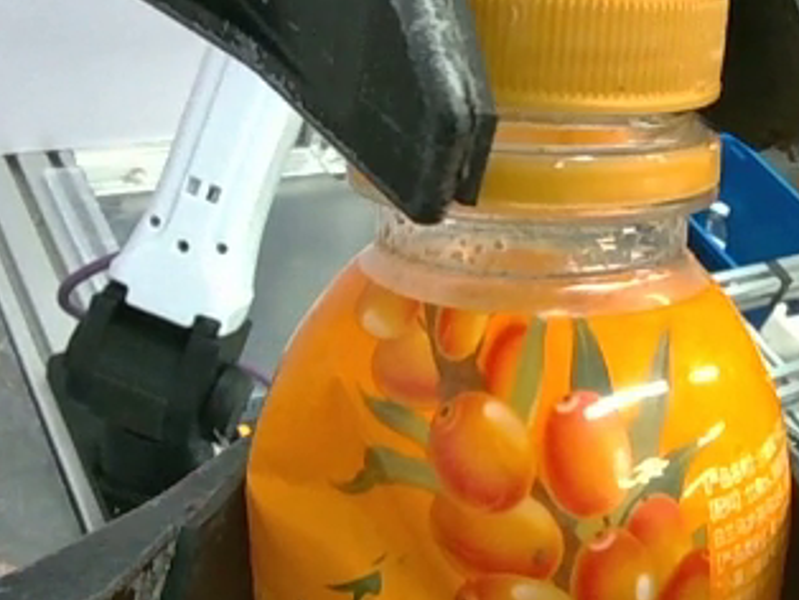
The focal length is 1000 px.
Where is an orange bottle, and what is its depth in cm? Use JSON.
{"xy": [520, 486], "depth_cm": 9.1}
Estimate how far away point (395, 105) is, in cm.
8.2
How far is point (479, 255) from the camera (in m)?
0.10
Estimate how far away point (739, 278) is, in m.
0.92
